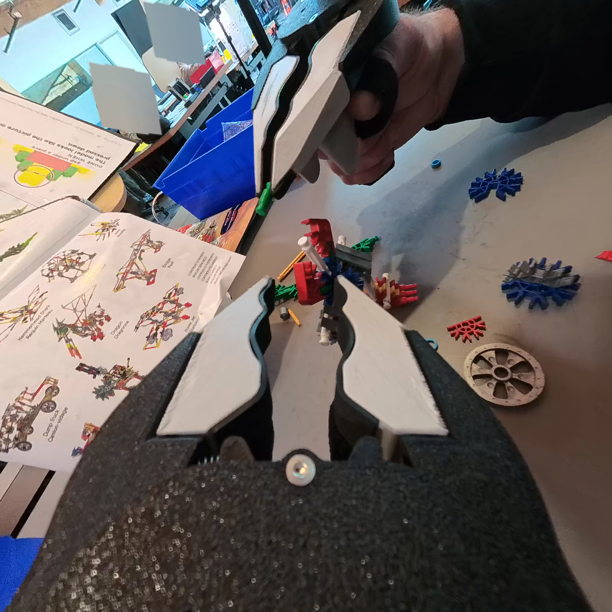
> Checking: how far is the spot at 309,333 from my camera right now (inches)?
around 9.8 in
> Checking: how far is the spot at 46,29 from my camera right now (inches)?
around 171.5 in
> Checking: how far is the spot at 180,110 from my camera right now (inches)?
around 82.2 in
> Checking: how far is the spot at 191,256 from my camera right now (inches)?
around 8.4 in
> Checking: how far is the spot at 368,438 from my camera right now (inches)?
around 2.4 in
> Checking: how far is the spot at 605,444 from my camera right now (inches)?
around 4.9 in
